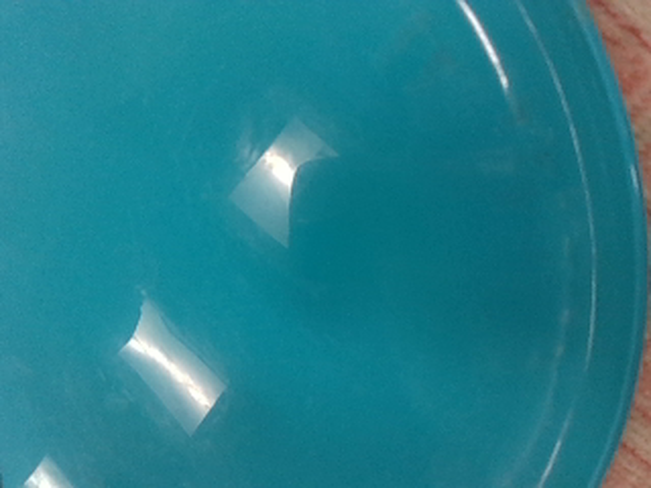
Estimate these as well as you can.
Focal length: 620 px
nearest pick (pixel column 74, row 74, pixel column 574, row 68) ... Pixel column 574, row 68
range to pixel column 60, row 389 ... 13.4 cm
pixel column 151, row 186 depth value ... 11.7 cm
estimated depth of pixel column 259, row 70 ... 10.5 cm
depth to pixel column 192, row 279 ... 11.8 cm
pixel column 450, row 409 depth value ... 10.5 cm
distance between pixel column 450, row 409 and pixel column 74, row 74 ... 9.1 cm
